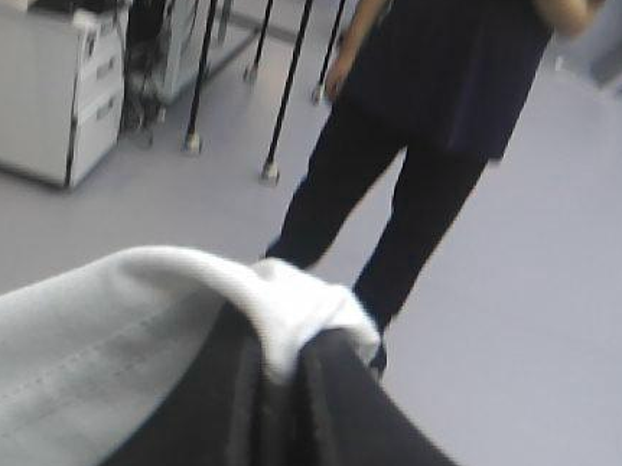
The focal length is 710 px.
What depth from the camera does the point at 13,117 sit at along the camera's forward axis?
8.368 feet

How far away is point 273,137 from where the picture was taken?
10.552ft

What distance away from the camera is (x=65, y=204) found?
260.2cm

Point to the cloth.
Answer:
(25, 400)

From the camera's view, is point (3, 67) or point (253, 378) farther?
point (3, 67)

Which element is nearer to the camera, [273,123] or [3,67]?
[3,67]

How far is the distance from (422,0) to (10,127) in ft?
5.662

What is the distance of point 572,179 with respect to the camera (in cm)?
375.0

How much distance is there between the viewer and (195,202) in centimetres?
282.4

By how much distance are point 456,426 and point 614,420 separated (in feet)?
1.822

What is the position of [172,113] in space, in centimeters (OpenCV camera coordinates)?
(-67.5, -58.3, 341.0)

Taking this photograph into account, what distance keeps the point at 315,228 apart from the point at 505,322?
0.948m

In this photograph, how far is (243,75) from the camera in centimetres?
395.2

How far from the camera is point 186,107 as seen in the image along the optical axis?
11.437 feet

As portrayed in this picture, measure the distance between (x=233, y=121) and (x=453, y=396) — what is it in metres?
1.776

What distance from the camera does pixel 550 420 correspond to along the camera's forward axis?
229.6 centimetres

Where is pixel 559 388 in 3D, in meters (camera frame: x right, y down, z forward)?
(0.793, 0.494, 2.422)

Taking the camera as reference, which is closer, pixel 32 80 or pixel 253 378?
pixel 253 378
